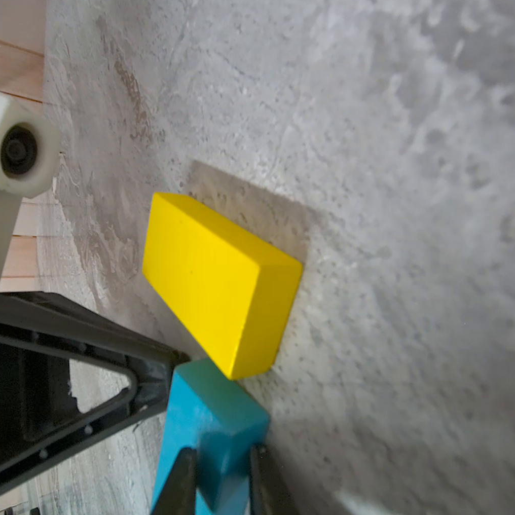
How should the TCP move, along its own three axes, to reach the yellow block at (227, 282)?
Answer: Left: 0.001 m / up: 0.048 m / forward: 0.012 m
